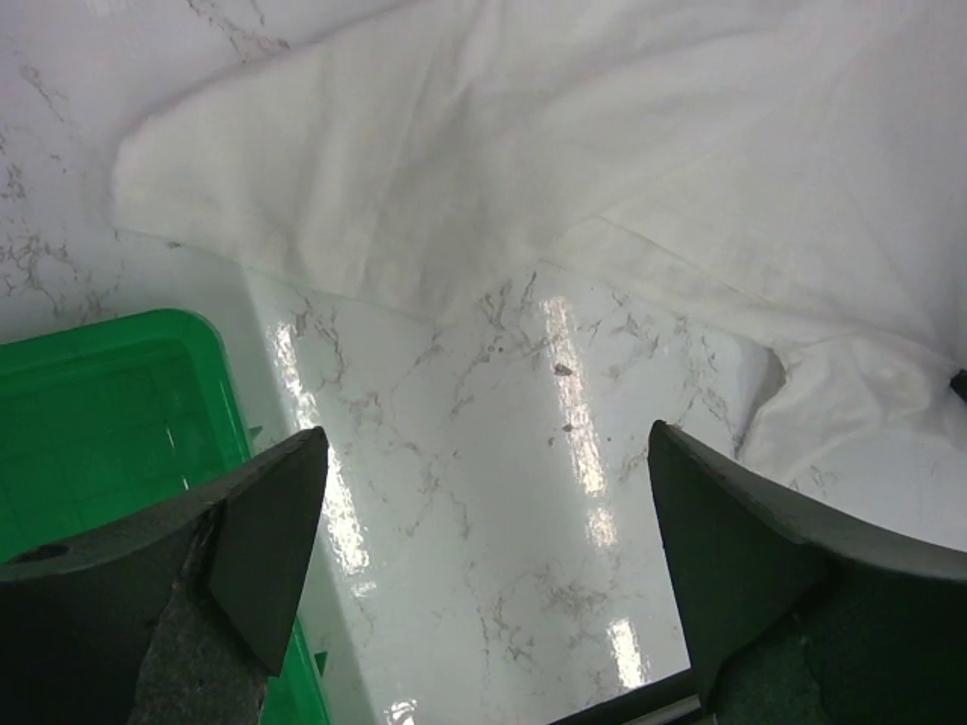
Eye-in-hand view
Compared with the white cloth at 741,159, is the green tray at 118,411 on the right or the left in the picture? Return JSON. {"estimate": "left"}
Which way in the image, up or down, should the robot move the green tray at 118,411 to put it at the white cloth at 741,159? Return JSON. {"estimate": "up"}
